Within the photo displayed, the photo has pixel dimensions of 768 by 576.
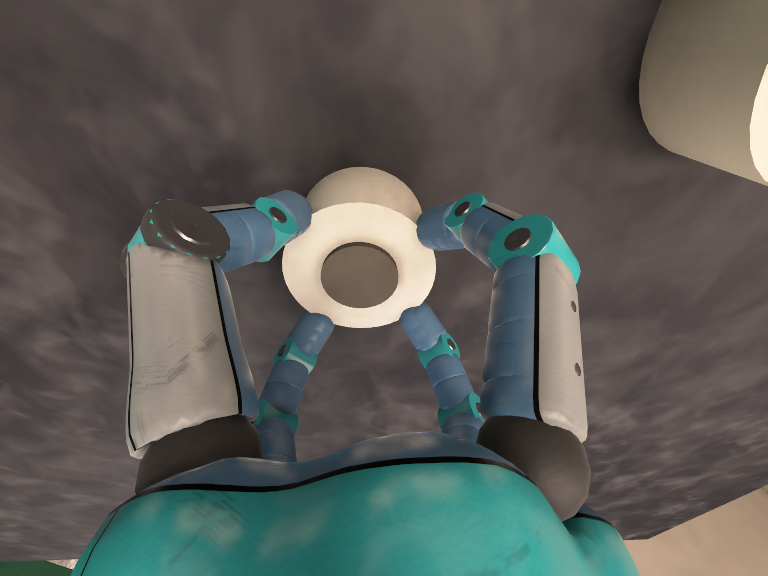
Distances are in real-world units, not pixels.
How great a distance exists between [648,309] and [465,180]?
0.512ft

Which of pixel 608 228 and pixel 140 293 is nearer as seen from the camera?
pixel 140 293

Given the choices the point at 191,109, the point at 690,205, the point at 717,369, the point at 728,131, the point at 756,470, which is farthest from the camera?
the point at 756,470

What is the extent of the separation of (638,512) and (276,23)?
2.363ft

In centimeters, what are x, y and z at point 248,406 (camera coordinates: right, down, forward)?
(-2.1, 1.9, 4.8)

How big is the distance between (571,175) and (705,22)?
0.056m

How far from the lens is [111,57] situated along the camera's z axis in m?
0.106

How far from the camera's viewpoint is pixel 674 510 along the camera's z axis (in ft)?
1.550

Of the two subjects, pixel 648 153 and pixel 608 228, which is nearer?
pixel 648 153

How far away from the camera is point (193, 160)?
12.8 cm

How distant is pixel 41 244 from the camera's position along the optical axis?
5.93 inches

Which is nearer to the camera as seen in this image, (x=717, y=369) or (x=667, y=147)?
(x=667, y=147)

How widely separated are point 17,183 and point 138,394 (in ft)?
0.542

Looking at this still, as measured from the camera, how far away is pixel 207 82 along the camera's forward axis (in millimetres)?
112

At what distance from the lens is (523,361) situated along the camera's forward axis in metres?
0.049

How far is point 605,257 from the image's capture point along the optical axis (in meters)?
0.167

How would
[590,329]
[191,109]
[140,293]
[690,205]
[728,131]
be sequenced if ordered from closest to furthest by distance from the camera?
[140,293] → [728,131] → [191,109] → [690,205] → [590,329]

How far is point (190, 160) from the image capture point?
0.128 metres

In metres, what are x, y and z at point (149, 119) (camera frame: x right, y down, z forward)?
(-0.092, -0.066, 0.118)

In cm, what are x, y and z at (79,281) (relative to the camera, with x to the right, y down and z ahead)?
(-16.6, -0.4, 16.5)

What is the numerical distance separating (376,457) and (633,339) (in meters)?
0.250

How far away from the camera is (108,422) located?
0.257 meters

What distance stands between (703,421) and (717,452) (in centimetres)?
9.8
